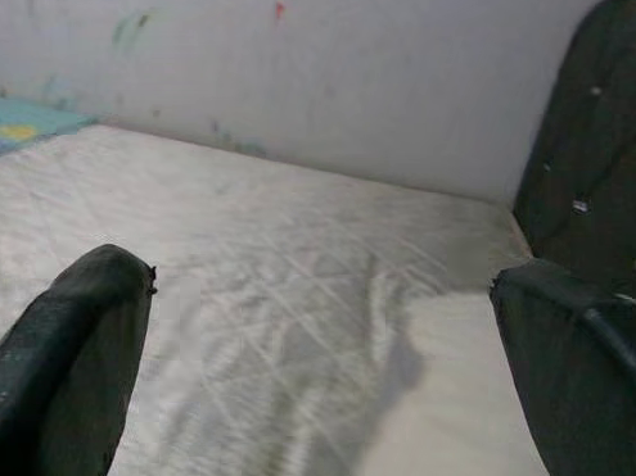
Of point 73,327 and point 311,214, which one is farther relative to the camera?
point 311,214

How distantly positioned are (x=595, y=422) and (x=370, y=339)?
0.735m

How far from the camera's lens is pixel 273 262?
95.7 cm

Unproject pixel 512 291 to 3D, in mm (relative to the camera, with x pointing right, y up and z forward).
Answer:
(35, -10, 99)

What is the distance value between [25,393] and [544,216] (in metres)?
1.205

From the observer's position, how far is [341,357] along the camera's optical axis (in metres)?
0.744

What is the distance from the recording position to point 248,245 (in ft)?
3.280

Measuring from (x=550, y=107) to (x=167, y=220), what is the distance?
925 mm

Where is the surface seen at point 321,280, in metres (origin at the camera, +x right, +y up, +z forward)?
(0.006, -0.075, 0.925)

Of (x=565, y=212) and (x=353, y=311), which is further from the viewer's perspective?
(x=565, y=212)

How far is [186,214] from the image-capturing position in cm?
107.6

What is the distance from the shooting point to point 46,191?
1075 mm

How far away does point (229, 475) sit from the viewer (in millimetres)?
531

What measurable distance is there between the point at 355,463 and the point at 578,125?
0.828 metres

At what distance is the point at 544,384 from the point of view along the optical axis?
0.087m

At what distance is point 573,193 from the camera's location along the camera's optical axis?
1.012 metres

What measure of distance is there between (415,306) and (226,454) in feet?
1.007

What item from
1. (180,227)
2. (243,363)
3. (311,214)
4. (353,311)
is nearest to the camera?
(243,363)

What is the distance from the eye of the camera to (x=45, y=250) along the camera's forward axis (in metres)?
0.859

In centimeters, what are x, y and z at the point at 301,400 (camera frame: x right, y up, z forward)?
(-2.1, -20.3, 64.9)

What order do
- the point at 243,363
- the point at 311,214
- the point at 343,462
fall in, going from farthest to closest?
the point at 311,214, the point at 243,363, the point at 343,462

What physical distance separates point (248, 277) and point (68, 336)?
83.3 centimetres
